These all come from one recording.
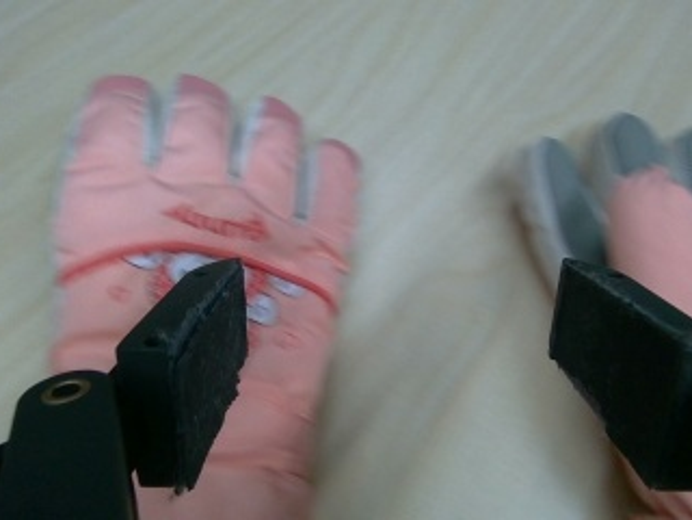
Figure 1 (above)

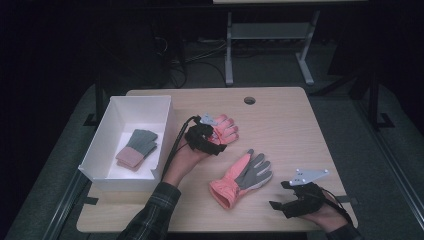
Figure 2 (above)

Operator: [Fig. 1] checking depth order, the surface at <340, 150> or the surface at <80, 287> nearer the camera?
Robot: The surface at <80, 287>.
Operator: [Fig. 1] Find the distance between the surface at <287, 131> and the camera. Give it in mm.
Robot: Roughly 196 mm.
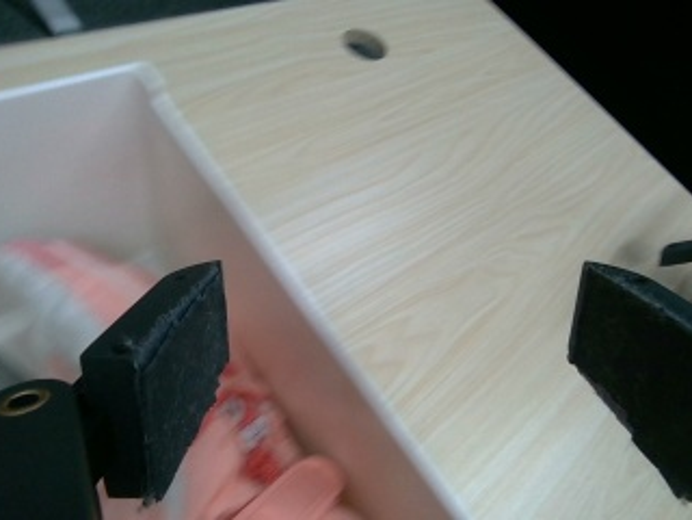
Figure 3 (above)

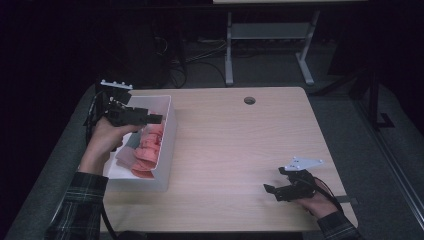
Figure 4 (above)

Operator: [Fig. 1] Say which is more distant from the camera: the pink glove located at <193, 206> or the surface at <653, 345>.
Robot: The pink glove located at <193, 206>.
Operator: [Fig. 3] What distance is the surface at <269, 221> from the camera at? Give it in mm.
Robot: Roughly 357 mm.
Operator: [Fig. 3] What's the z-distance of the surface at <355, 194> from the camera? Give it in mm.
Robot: Roughly 395 mm.
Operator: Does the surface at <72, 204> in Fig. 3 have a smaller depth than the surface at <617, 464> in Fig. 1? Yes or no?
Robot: No.
